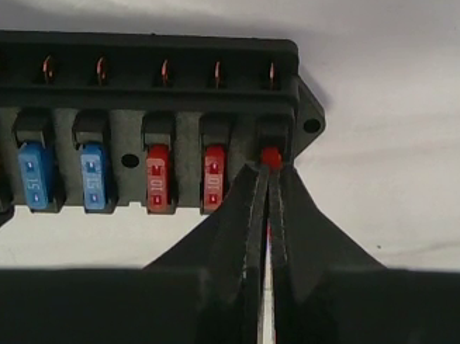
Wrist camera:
The red fuse @ [156, 157] sits twenty-seven millimetres from the gripper's fingertips.
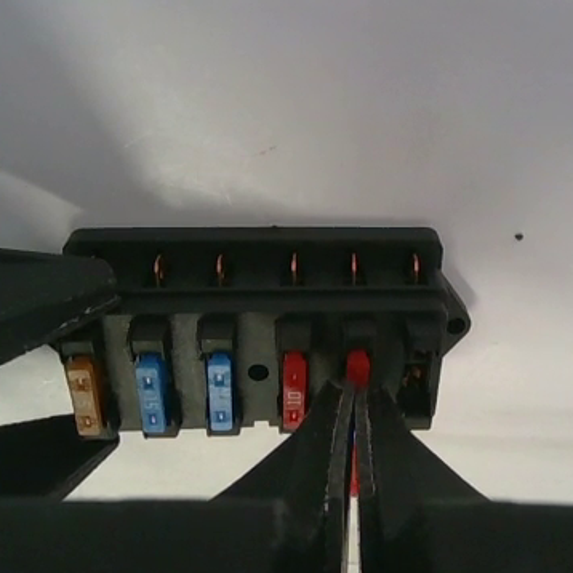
The red fuse @ [293, 362] sits fourteen millimetres from the gripper's fingertips.
